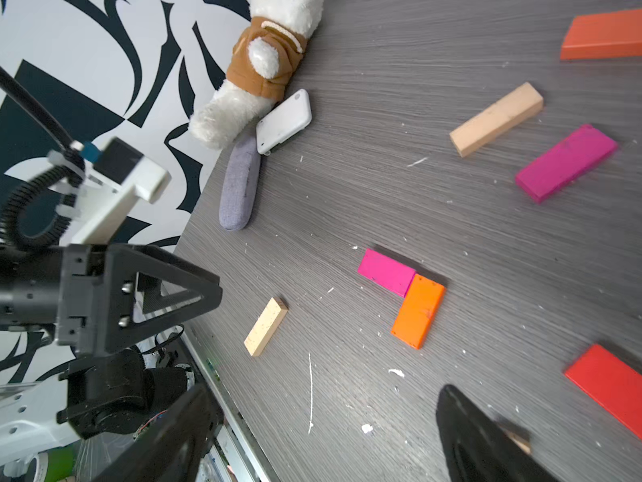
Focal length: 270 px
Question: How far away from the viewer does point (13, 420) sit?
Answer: That's 29.1 centimetres.

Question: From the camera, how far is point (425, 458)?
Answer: Around 23.0 centimetres.

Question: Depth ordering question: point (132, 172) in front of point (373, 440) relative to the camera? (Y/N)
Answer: Y

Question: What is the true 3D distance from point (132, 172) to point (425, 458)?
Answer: Approximately 33.2 centimetres.

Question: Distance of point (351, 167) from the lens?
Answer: Roughly 36.5 centimetres from the viewpoint.

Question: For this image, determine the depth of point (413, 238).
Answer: Point (413, 238) sits about 28.8 centimetres away.

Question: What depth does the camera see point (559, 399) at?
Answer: 19.1 centimetres from the camera.

